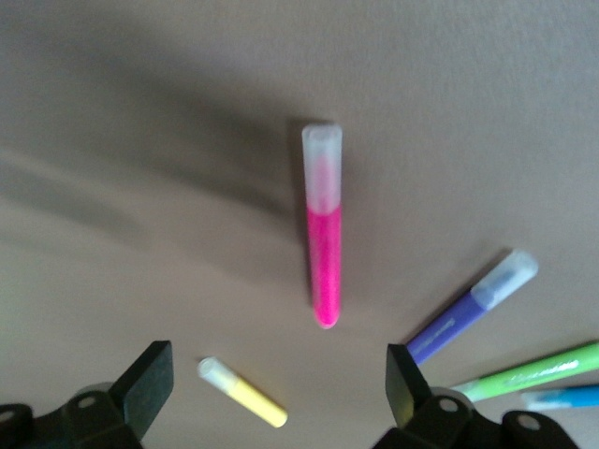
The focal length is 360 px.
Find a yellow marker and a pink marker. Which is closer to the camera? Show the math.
Yellow marker: pixel (212, 369), depth ≈ 28.2 cm
Pink marker: pixel (321, 139), depth ≈ 14.2 cm
Depths: 14.2 < 28.2
Closer: pink marker
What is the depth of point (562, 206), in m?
0.171
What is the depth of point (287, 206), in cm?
17.4
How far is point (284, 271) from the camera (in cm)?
20.8
